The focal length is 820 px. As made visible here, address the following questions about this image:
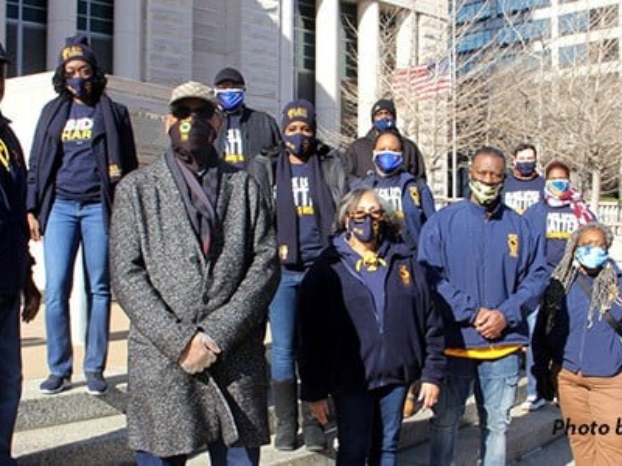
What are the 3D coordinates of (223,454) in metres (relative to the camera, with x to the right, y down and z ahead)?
(-0.39, 0.98, 3.62)

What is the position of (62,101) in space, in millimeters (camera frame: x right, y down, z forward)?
(-1535, -814, 5105)

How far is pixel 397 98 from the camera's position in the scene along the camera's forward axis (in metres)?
25.9

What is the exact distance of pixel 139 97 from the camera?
11.3m

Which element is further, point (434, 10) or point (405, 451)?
point (434, 10)

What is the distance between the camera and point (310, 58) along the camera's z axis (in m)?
33.5

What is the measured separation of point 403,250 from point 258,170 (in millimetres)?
1317

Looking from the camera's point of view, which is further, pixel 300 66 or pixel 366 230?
pixel 300 66

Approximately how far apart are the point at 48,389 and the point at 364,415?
6.14 ft

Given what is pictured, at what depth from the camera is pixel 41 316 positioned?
8797mm

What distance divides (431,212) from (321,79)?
88.9 ft

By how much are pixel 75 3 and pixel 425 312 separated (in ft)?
73.8

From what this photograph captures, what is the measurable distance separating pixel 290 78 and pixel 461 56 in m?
6.35

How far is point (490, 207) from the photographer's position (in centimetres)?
501

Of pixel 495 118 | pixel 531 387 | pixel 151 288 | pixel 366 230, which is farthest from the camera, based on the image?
pixel 495 118

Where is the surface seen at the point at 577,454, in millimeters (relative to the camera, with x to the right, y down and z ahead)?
(1775, 1475, 5389)

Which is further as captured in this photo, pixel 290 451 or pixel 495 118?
pixel 495 118

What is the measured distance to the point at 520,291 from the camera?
4884mm

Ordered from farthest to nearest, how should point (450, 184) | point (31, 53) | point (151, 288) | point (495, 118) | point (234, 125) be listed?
point (450, 184) > point (495, 118) > point (31, 53) > point (234, 125) > point (151, 288)

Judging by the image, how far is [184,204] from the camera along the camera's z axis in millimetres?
3537

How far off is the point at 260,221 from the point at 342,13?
3201 cm

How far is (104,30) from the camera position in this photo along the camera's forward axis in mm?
26513

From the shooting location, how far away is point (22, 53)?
2447cm
